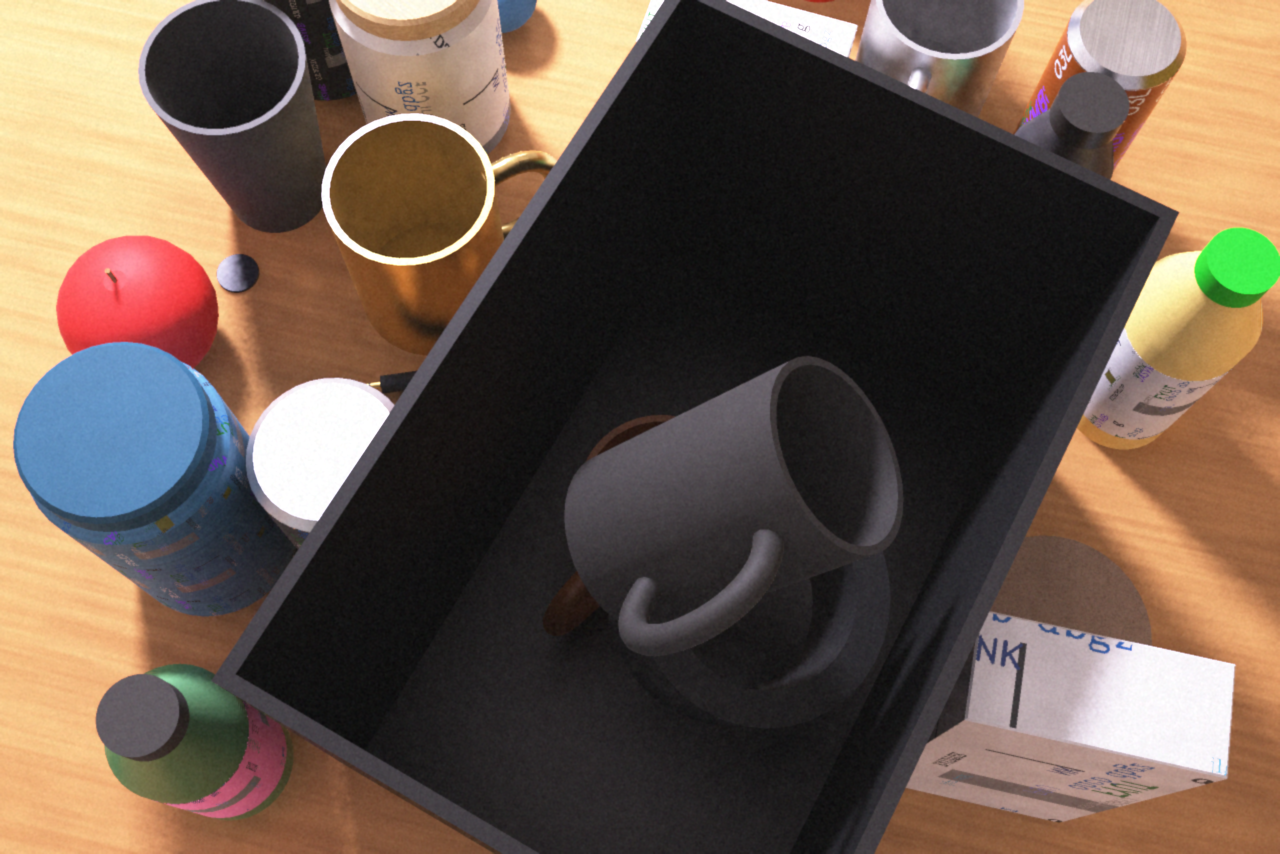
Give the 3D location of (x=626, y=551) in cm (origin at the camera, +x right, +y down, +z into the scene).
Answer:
(-0.5, 4.2, 46.6)

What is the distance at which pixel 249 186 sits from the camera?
2.193ft

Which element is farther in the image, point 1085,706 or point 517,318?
point 517,318

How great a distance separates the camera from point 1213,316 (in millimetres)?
573

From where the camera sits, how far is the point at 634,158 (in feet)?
1.847

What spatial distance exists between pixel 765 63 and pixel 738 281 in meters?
0.181

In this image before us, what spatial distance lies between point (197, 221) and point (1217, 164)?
1.785 ft

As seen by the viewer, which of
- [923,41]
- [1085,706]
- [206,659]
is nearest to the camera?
[1085,706]

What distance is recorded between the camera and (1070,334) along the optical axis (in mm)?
580

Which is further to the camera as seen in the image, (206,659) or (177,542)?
(206,659)

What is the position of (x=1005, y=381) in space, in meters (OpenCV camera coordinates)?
(0.170, -0.021, 0.644)

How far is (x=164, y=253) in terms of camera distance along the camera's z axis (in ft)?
2.143

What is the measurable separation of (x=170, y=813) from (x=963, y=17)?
0.560 meters

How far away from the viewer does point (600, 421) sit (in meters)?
0.688

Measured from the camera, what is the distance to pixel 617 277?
0.637 metres

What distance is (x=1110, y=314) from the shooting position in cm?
48.0

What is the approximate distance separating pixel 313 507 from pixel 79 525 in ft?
0.282
